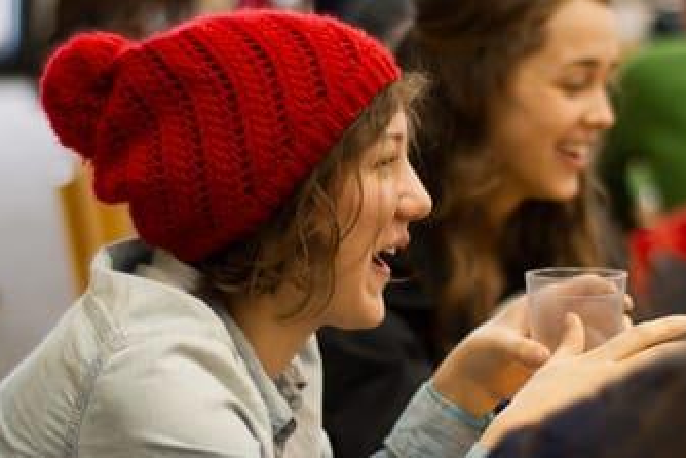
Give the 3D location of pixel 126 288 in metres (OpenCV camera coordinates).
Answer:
(-0.19, 0.05, 1.63)

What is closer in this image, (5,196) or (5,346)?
(5,346)

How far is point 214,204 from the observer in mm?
1644

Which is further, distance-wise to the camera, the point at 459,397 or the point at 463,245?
the point at 463,245

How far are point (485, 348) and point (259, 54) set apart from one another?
34 cm

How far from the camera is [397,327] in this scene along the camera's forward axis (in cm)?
229

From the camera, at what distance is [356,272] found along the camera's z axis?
1.72 meters

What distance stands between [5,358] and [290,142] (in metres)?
3.34

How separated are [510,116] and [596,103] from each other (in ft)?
0.42

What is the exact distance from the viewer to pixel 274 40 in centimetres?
166

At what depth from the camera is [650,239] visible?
9.08 ft

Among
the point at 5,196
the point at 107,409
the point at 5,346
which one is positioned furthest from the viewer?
the point at 5,196

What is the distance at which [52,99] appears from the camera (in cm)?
170

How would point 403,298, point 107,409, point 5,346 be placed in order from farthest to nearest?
point 5,346 → point 403,298 → point 107,409

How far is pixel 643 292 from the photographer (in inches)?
106

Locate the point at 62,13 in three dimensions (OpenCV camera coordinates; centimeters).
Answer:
(-75, -58, 510)

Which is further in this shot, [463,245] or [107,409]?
[463,245]

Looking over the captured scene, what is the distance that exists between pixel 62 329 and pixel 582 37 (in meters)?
1.09

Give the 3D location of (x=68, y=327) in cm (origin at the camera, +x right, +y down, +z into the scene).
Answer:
(-23, 8, 162)

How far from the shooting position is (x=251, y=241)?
169cm

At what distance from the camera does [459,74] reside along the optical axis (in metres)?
2.48

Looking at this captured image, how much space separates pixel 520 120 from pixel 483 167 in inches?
3.2

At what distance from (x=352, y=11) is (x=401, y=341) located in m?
1.79
